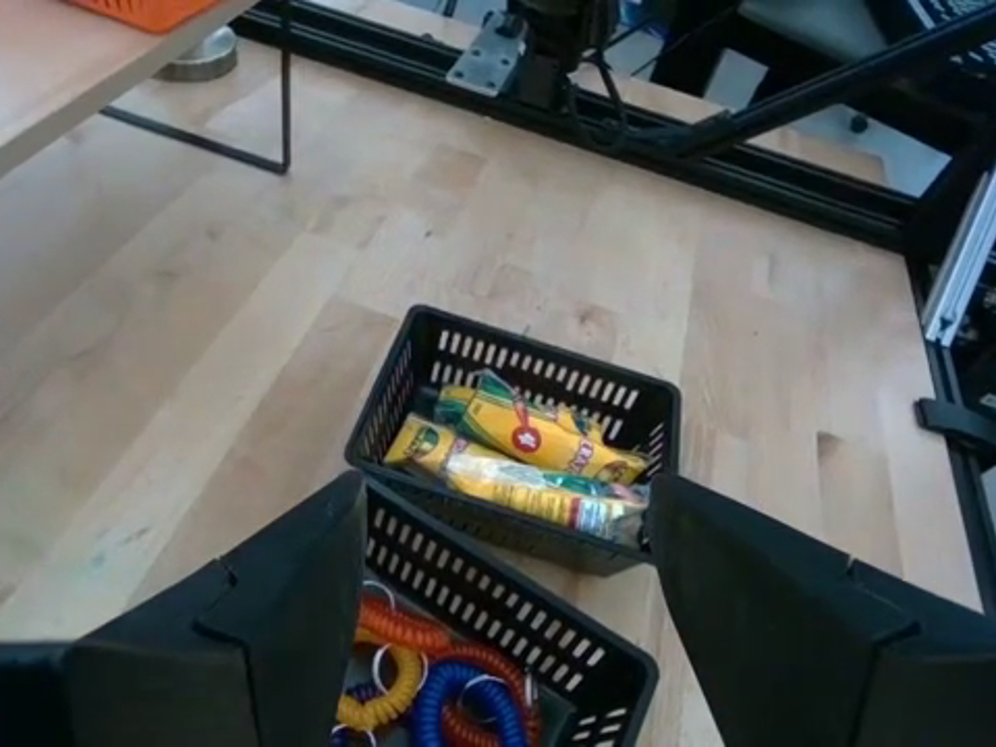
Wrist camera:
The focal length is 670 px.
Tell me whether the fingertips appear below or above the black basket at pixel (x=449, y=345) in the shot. Below
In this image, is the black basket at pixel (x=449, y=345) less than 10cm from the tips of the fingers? No
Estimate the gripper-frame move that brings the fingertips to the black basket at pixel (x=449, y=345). 0.8cm left, 5.6cm down, 26.9cm forward
